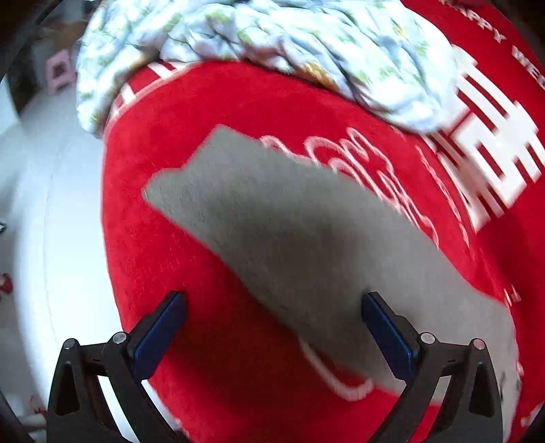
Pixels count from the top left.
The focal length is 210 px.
Now determine: the surface at (408, 200) or the surface at (247, 375), which is farther from the camera?
A) the surface at (408, 200)
B) the surface at (247, 375)
Answer: A)
Now determine: the surface at (424, 216) or the surface at (224, 250), which is farther from the camera?
A) the surface at (224, 250)
B) the surface at (424, 216)
Answer: B)
Now determine: the surface at (267, 73) or the surface at (376, 239), which is farther from the camera?
A) the surface at (376, 239)
B) the surface at (267, 73)
Answer: B)
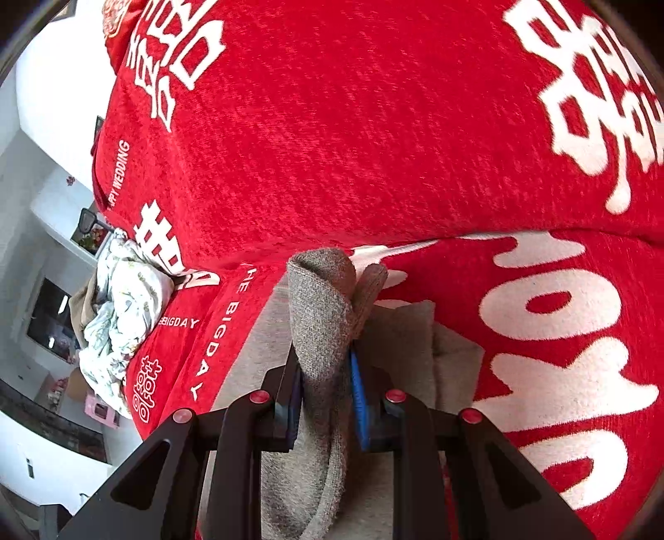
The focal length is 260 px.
Now determine: the surface at (289, 116) or the surface at (181, 216), which is farther from the camera?
A) the surface at (181, 216)
B) the surface at (289, 116)
Answer: A)
Now determine: the surface at (531, 291) or the surface at (191, 123), which is farther from the camera?
A) the surface at (531, 291)
B) the surface at (191, 123)
Answer: B)
Now determine: the surface at (241, 308) or the surface at (157, 353), which is farther from the camera?
A) the surface at (157, 353)
B) the surface at (241, 308)
Answer: A)
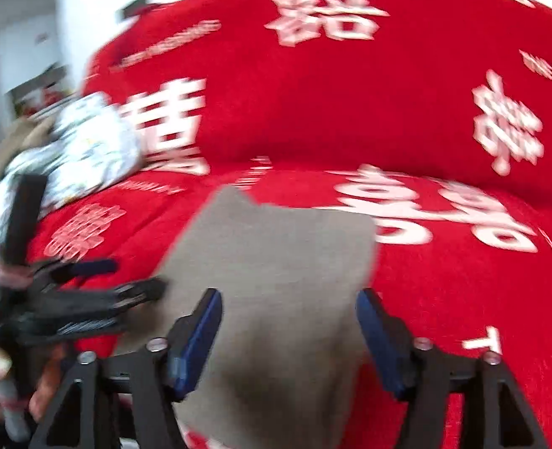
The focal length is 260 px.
Now determine: the surface at (306, 124) or the surface at (290, 383), which is farther from the camera?
A) the surface at (290, 383)
B) the surface at (306, 124)
Answer: B)
Now determine: the surface at (156, 344) or the surface at (111, 264), which is farther from the camera?
A) the surface at (156, 344)
B) the surface at (111, 264)
Answer: B)
Now determine: the surface at (418, 171) or the surface at (484, 241), which is farther from the camera?
A) the surface at (418, 171)
B) the surface at (484, 241)
Answer: A)
